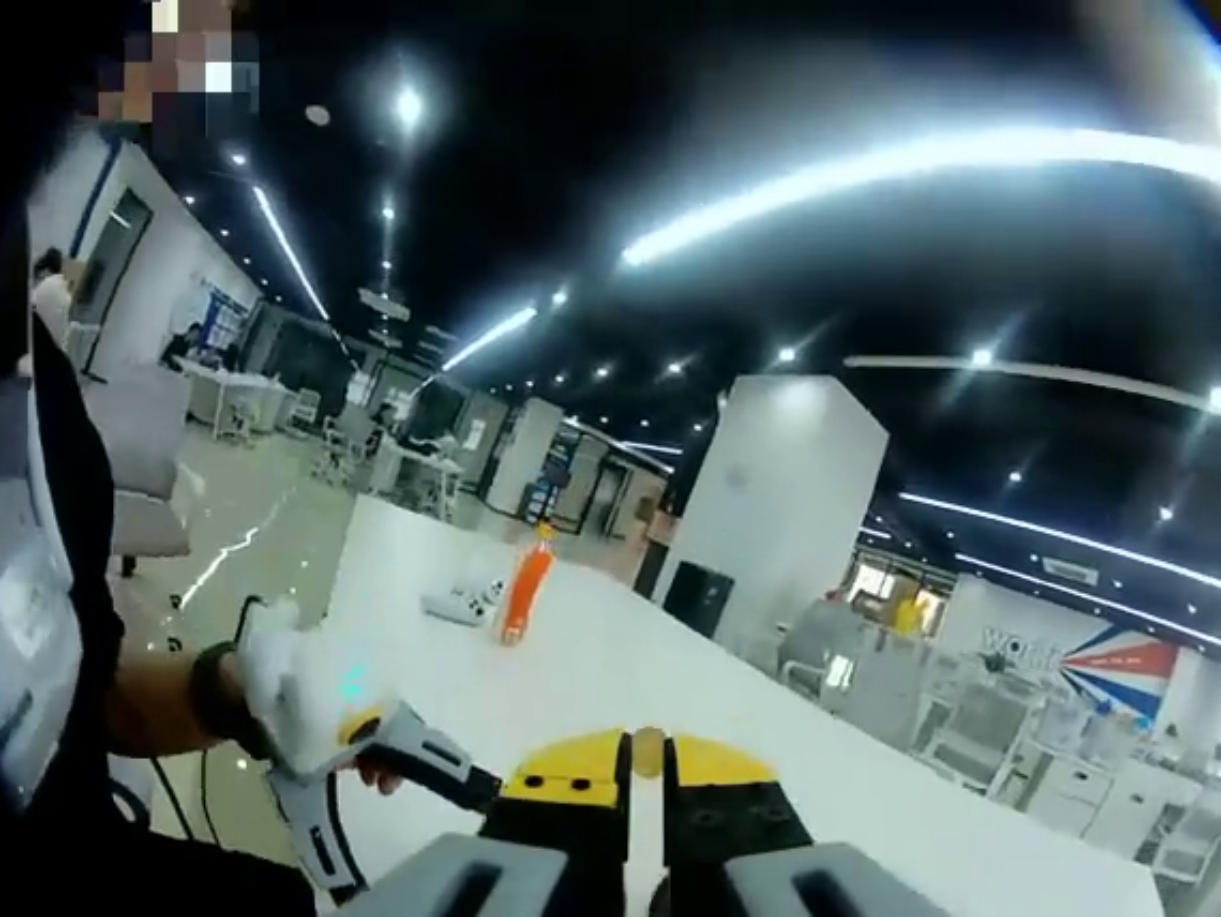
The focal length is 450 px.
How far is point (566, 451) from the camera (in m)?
6.277
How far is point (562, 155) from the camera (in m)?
2.044
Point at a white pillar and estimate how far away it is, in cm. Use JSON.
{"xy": [778, 504], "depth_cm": 310.2}
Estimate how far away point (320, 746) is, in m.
0.144
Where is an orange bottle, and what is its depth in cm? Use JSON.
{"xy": [534, 566], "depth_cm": 80.3}
